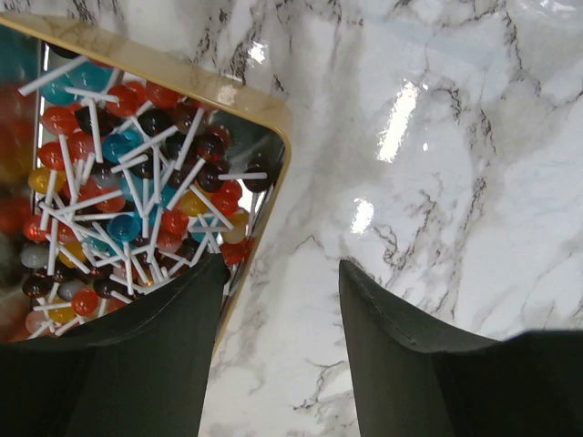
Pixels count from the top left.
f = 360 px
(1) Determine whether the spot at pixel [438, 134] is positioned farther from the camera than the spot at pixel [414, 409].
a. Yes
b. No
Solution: a.
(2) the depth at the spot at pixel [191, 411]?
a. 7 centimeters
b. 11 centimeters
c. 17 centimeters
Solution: b.
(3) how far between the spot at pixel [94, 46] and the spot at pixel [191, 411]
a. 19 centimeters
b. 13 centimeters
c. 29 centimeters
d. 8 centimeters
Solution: b.
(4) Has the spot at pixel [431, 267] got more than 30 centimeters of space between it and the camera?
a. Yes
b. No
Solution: b.
